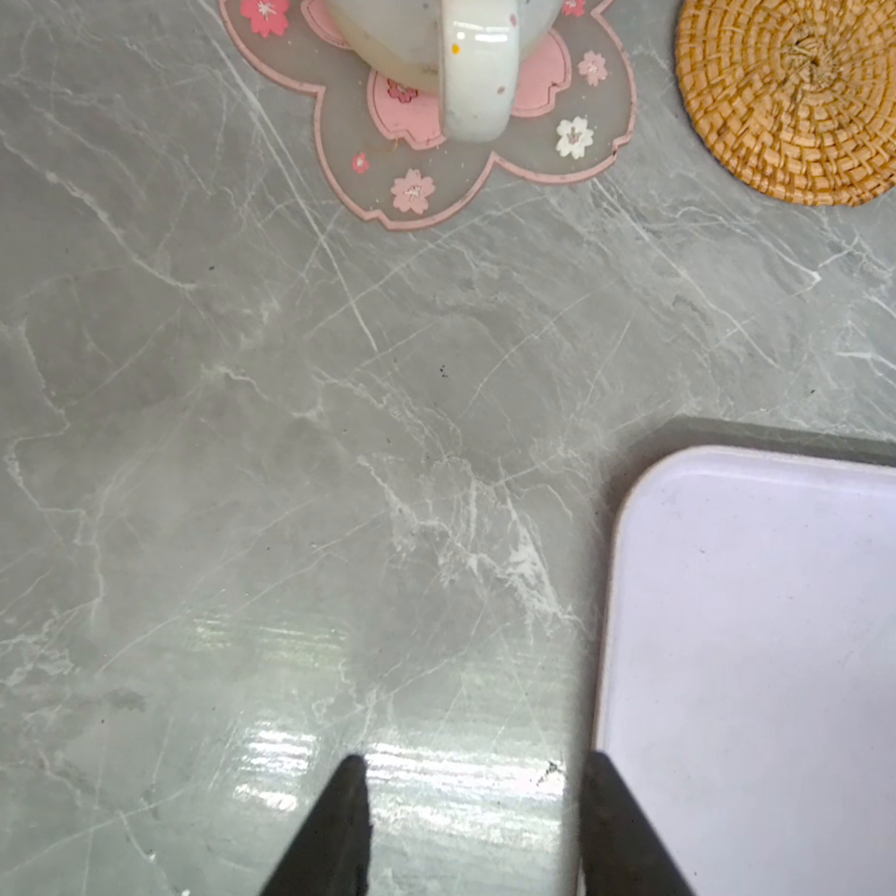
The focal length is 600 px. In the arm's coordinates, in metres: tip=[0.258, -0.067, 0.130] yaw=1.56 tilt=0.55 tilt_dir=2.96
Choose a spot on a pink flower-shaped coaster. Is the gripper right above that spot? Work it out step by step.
Pink flower-shaped coaster: at (404, 177)
Spot straight below the gripper: (443, 626)
Gap right in the picture ≈ -0.016 m
Gap up in the picture ≈ 0.150 m
Picture right, in the arm's axes = (cos(yaw), sin(yaw)) = (cos(1.56), sin(1.56)) = (0.011, 1.000)
Picture up, in the arm's axes = (-sin(yaw), cos(yaw)) = (-1.000, 0.011)
Move = gap right × picture right + gap up × picture up = -0.016 × (0.011, 1.000) + 0.150 × (-1.000, 0.011) = (-0.150, -0.014) m
New position = tip + move = (0.258, -0.067) + (-0.150, -0.014) = (0.108, -0.081) m
Length of the move = √((-0.150)² + (-0.014)²) = 0.151 m
Lined up (within 0.02 m)? 0.151 ≥ 0.02, so no
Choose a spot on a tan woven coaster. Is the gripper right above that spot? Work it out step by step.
Tan woven coaster: at (811, 27)
Spot straight below the gripper: (443, 626)
Gap right in the picture ≈ 0.139 m
Gap up in the picture ≈ 0.210 m
Picture right, in the arm's axes = (cos(yaw), sin(yaw)) = (cos(1.56), sin(1.56)) = (0.011, 1.000)
Picture up, in the arm's axes = (-sin(yaw), cos(yaw)) = (-1.000, 0.011)
Move = gap right × picture right + gap up × picture up = 0.139 × (0.011, 1.000) + 0.210 × (-1.000, 0.011) = (-0.208, 0.141) m
New position = tip + move = (0.258, -0.067) + (-0.208, 0.141) = (0.050, 0.074) m
Length of the move = √((-0.208)² + 0.141²) = 0.251 m
Lined up (within 0.02 m)? 0.251 ≥ 0.02, so no
